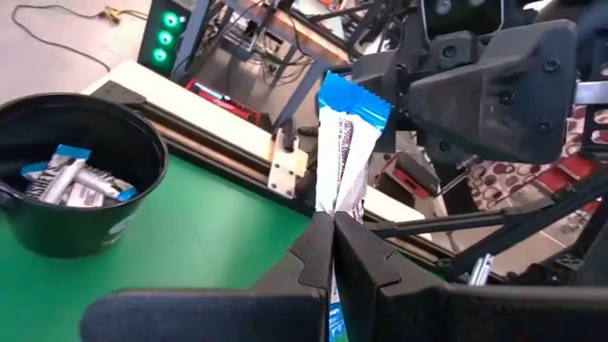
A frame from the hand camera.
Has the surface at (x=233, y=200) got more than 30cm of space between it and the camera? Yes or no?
yes
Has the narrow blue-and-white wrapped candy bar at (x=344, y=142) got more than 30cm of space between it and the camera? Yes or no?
no
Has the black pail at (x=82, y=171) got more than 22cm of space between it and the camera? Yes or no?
yes
